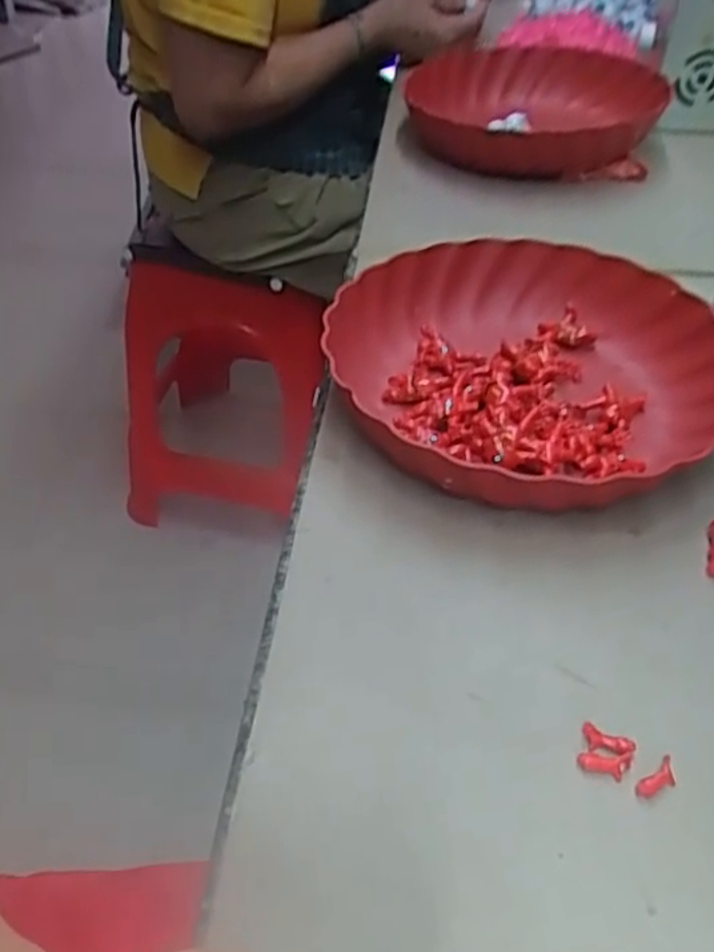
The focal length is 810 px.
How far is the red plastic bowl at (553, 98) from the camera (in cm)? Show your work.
Edge pixels: (404, 103), (669, 103)
Actual size ~ 25.5 cm
Size in the image = 669 - 404 = 265 px
Distance = focal length * actual size / size in the image = 810 * 25.5 / 265 = 77.9 cm
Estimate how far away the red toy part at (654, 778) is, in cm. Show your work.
Edge pixels: (636, 796), (671, 762)
Actual size ~ 2.1 cm
Size in the image = sqrt((671 - 636)**2 + (796 - 762)**2) = 49 px
Distance = focal length * actual size / size in the image = 810 * 2.1 / 49 = 34.7 cm
